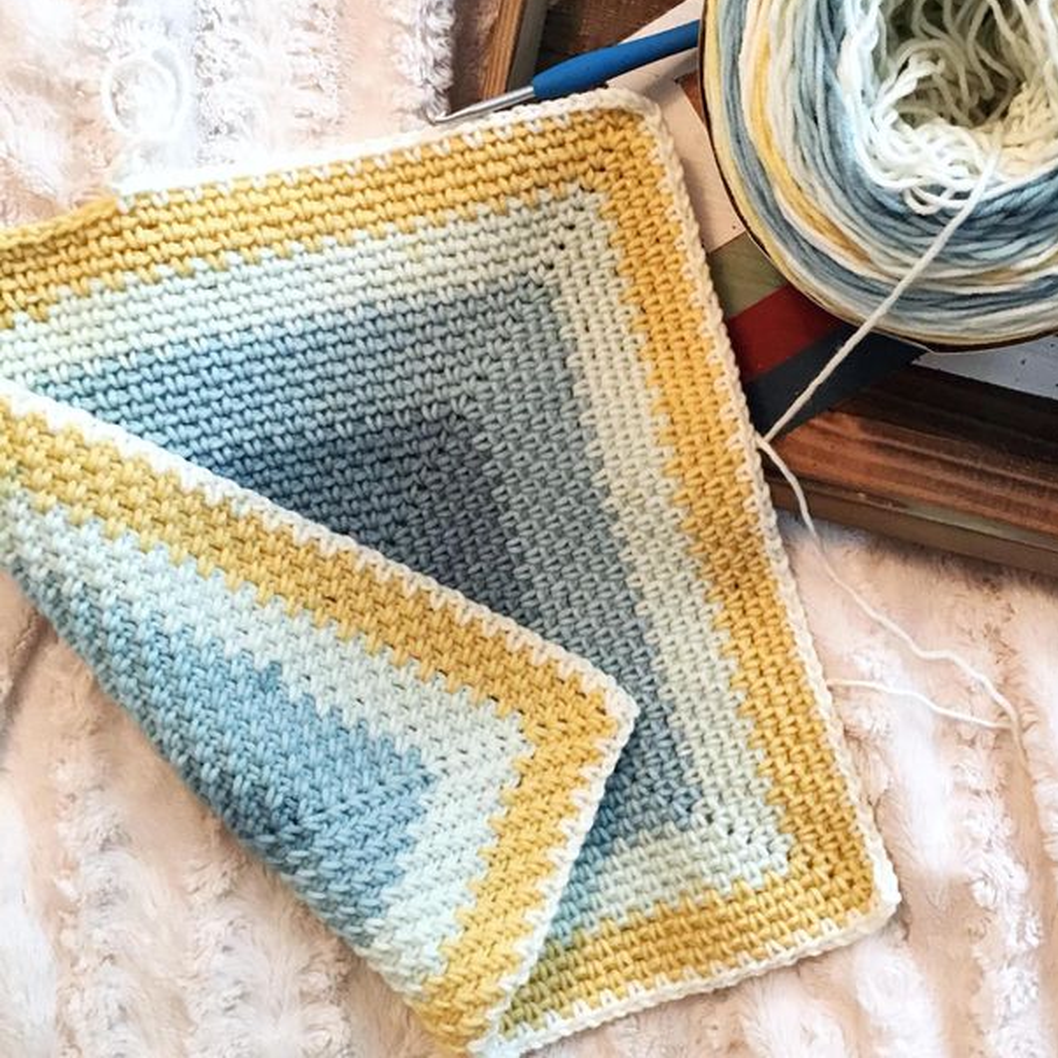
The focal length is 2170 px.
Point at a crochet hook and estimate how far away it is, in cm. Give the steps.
Pixel: (585, 71)
Endpoints: (434, 123), (697, 32)
Span in the image = sqrt((697 - 434)^2 + (123 - 32)^2) = 278 px
Actual span: about 8.0 cm
Depth = focal length * actual span / span in the image = 2170 * 8.0 / 278 = 62.4 cm
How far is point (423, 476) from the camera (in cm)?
63.3
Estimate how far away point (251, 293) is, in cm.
61.7
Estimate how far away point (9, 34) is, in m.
0.638
